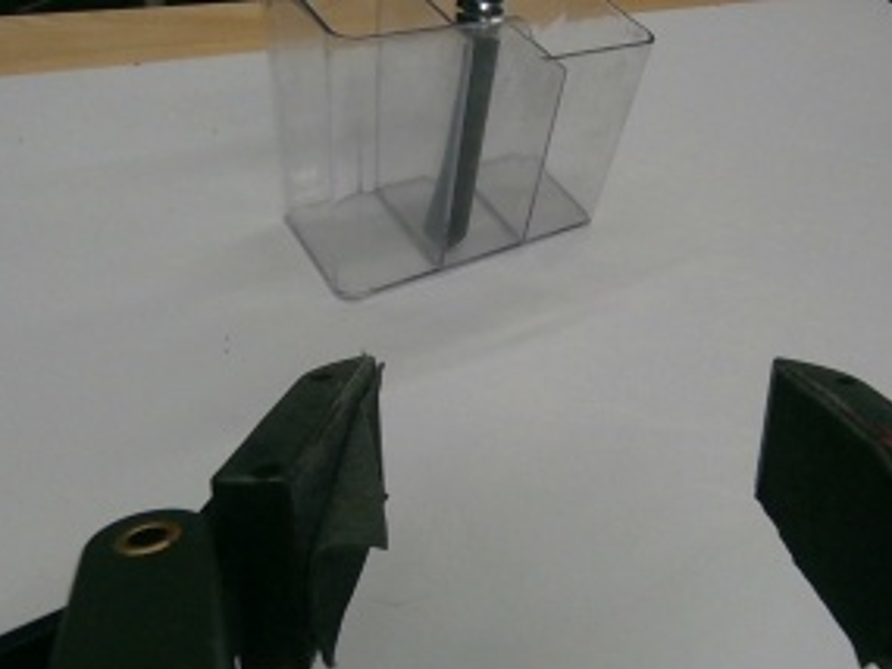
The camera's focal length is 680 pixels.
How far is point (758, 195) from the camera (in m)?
0.356
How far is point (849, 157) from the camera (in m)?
0.398
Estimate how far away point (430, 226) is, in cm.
25.1
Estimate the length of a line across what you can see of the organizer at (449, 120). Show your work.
True size ≈ 13.1 cm
Edges: (280, 148), (615, 148)
Size in pixels = 615 - 280 = 335 px
